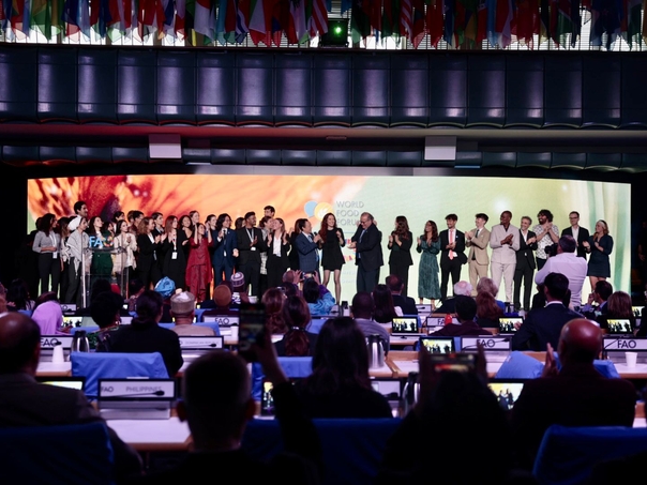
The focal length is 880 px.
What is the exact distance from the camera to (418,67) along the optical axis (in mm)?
17616

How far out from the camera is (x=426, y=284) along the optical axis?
1763 cm

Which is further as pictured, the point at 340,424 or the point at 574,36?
the point at 574,36

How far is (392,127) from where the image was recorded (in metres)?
18.0

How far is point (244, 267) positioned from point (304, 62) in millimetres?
4289

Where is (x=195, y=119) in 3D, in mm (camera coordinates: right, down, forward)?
(-2543, -2447, 17513)

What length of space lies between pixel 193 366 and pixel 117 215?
51.5 feet

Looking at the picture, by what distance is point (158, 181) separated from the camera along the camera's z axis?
1922 centimetres

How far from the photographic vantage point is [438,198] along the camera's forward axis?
19.5 metres

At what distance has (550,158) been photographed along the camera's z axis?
19242 millimetres

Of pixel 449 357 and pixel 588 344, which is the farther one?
pixel 588 344

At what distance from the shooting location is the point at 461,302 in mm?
7081

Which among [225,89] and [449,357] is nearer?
[449,357]

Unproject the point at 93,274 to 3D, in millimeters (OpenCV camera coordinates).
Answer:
(-4098, 573, 15731)

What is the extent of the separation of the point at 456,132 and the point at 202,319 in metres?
11.0

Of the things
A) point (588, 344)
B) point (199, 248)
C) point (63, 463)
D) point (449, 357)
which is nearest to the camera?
point (449, 357)

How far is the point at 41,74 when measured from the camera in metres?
17.2

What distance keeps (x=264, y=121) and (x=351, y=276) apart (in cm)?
407

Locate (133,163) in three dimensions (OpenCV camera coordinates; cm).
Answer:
(-424, -177, 1966)

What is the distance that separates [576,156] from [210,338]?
14572 millimetres

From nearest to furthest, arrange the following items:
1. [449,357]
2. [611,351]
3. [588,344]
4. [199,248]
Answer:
[449,357], [588,344], [611,351], [199,248]

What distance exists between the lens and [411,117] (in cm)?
1762

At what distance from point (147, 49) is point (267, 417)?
14.4m
